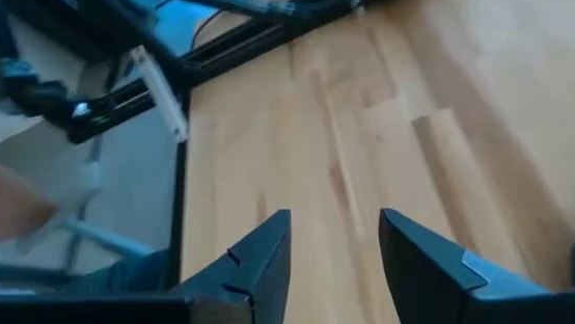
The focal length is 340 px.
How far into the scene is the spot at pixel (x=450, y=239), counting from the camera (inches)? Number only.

11.8

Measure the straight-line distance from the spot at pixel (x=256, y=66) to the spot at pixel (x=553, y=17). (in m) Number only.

0.387

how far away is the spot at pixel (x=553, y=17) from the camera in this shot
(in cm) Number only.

34.9

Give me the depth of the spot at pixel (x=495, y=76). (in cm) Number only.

35.0

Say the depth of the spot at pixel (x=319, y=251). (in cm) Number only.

35.4

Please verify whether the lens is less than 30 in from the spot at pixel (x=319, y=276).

yes

